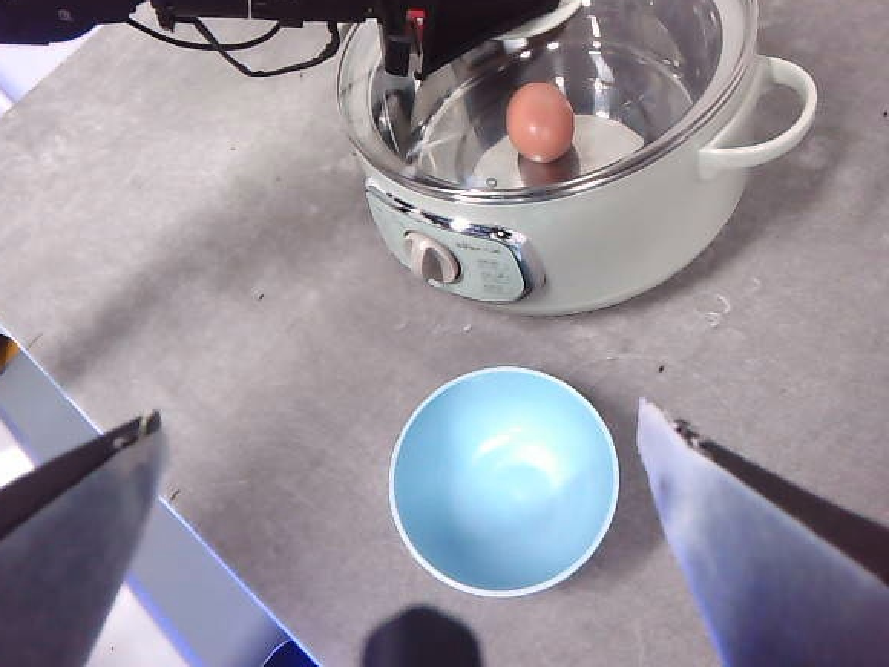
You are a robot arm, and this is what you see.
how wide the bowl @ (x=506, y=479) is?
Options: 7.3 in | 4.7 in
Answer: 4.7 in
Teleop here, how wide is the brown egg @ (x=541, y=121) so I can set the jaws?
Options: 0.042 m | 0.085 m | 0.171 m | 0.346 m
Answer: 0.042 m
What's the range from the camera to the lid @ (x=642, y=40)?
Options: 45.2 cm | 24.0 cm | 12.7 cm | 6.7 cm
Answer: 45.2 cm
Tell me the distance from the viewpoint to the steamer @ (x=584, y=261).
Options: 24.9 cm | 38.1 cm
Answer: 38.1 cm
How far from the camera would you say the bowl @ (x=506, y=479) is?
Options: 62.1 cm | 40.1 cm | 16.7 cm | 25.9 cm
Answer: 40.1 cm
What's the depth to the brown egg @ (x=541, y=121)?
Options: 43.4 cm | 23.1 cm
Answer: 43.4 cm
